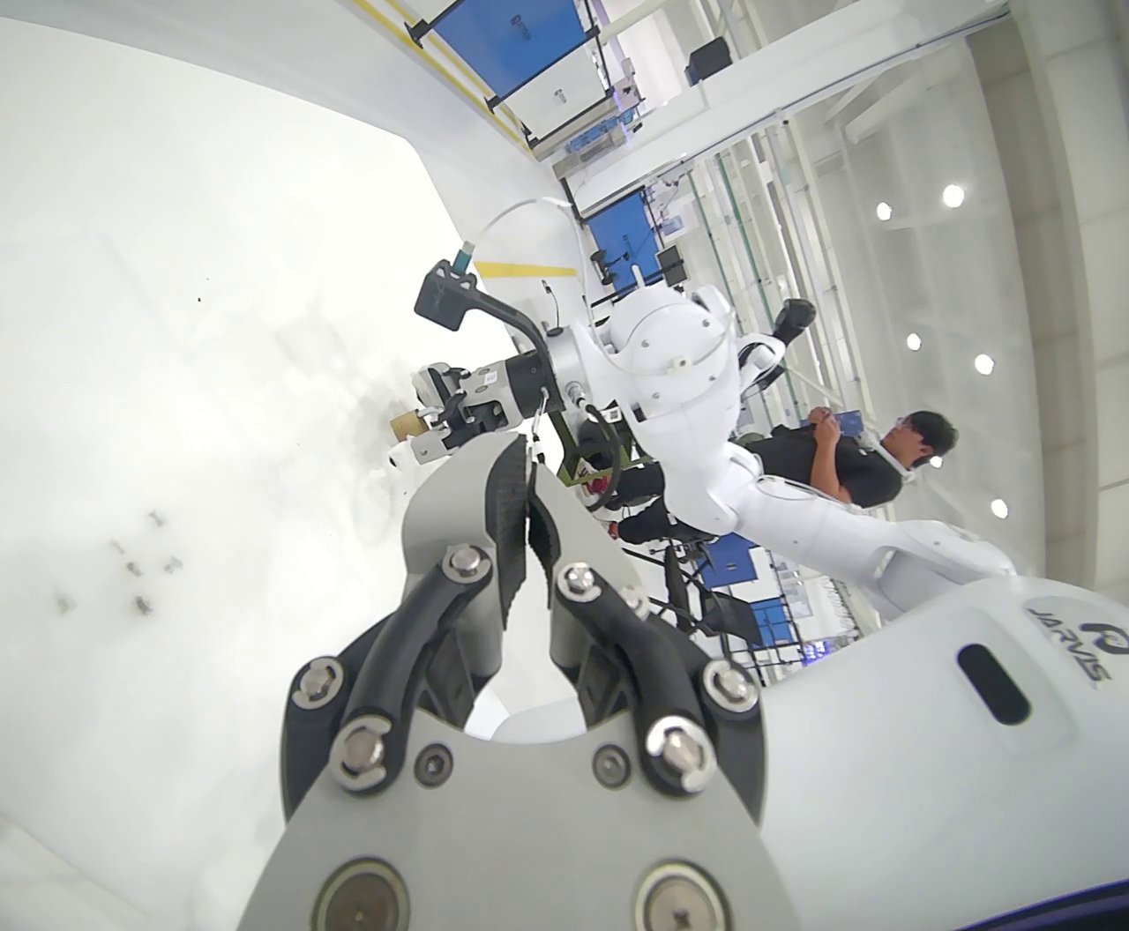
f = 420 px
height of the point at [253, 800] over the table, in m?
0.00m.

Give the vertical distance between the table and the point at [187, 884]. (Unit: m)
0.00m.

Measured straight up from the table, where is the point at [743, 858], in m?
0.26m.

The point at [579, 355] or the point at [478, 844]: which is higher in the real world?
The point at [478, 844].

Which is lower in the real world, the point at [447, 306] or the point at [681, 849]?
The point at [447, 306].

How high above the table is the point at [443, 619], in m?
0.22m.

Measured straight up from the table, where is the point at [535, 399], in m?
0.15m.

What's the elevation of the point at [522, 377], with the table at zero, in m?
0.15m.

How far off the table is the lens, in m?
0.27m.

